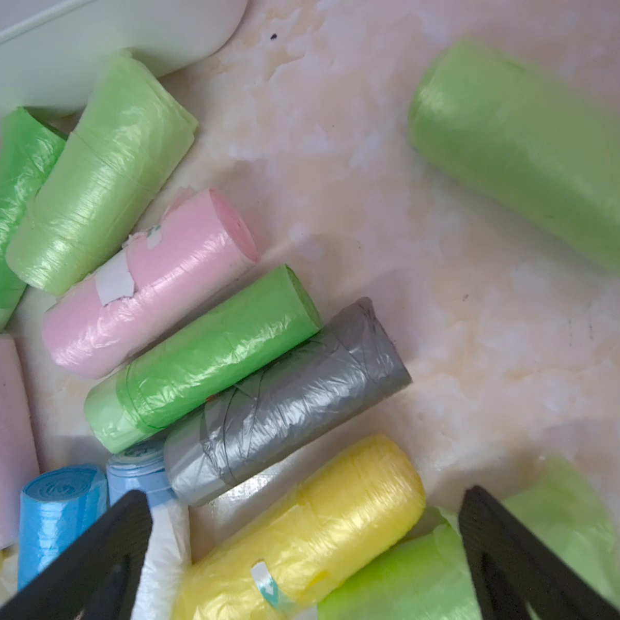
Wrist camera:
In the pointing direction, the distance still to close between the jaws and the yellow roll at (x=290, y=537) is 5 cm.
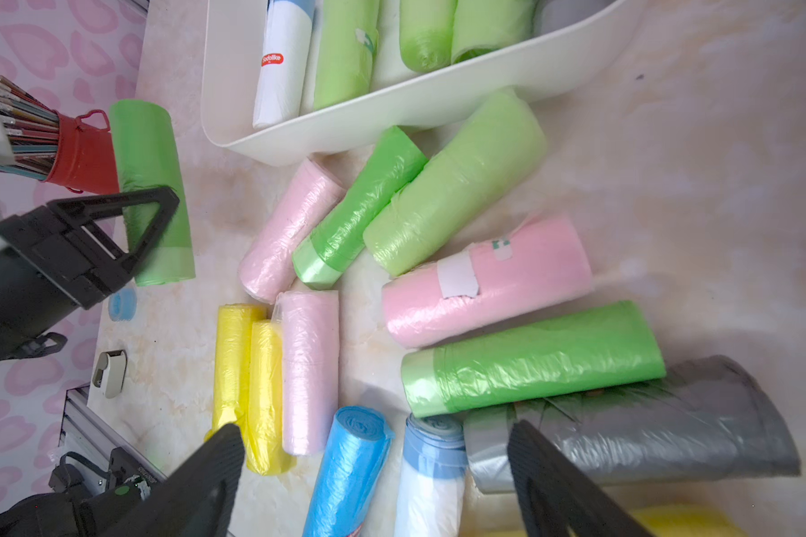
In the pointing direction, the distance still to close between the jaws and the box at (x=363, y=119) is 19 cm.
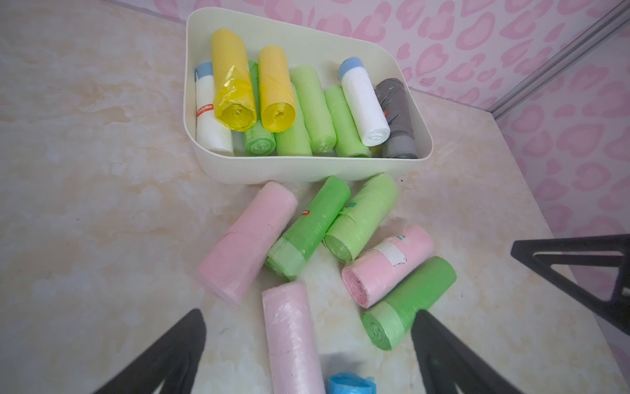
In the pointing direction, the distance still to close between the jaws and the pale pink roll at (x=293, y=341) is 7 cm.
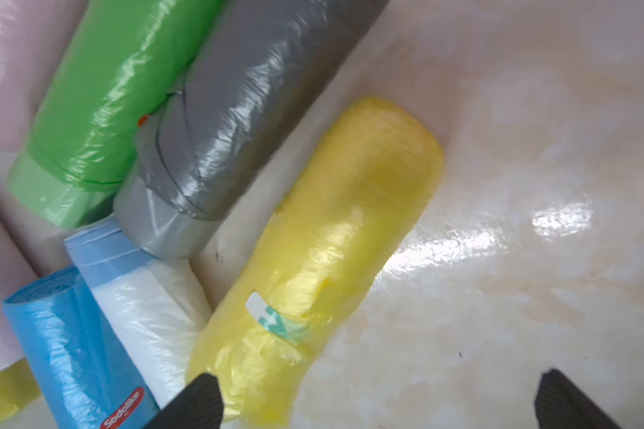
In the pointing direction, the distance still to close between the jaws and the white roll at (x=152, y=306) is 7 cm.
